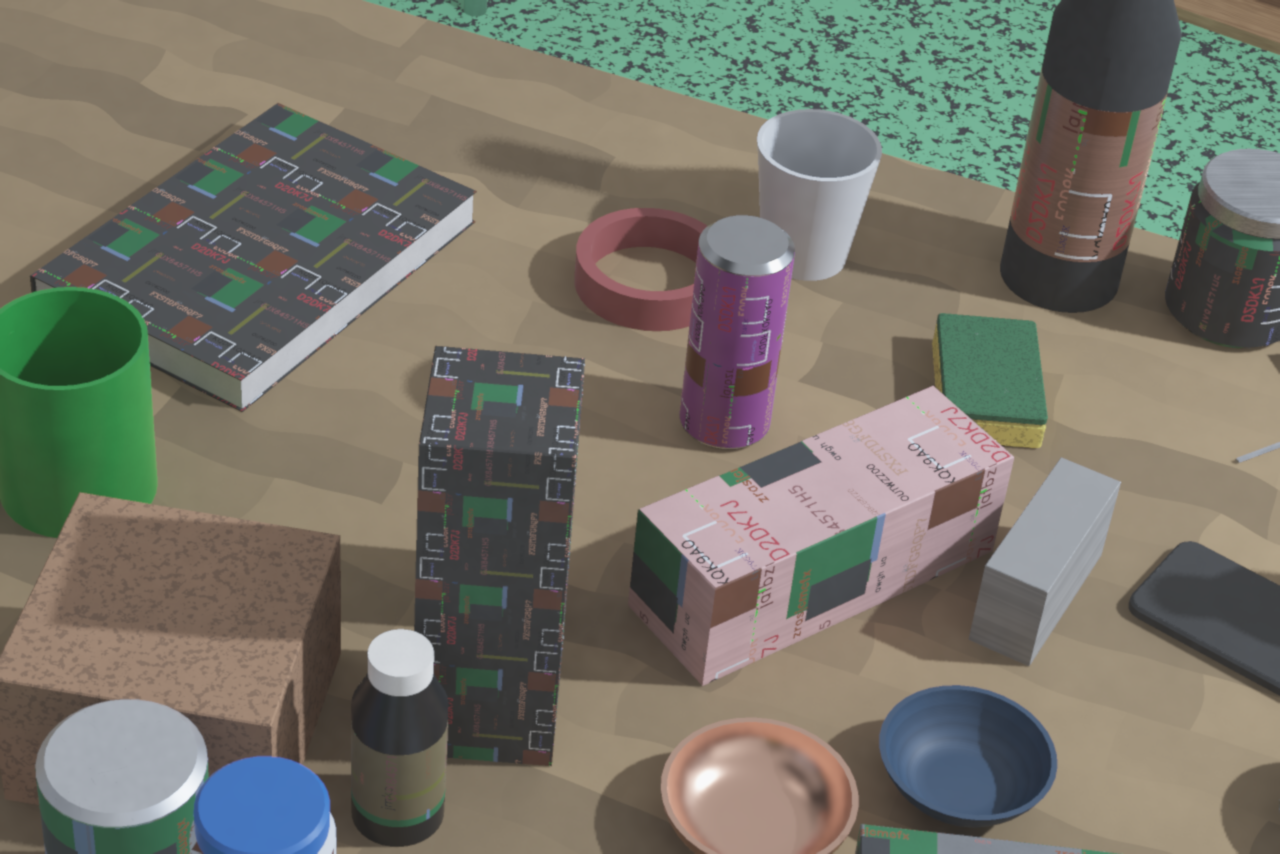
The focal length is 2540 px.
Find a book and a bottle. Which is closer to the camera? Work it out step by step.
Book: at (265, 250), depth ≈ 153.3 cm
Bottle: at (399, 743), depth ≈ 117.8 cm
Depths: 117.8 < 153.3
Closer: bottle
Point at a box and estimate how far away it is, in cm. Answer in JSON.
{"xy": [174, 631], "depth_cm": 120.5}
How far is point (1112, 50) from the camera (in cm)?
146.4
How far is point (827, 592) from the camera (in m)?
1.339
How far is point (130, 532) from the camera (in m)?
1.254
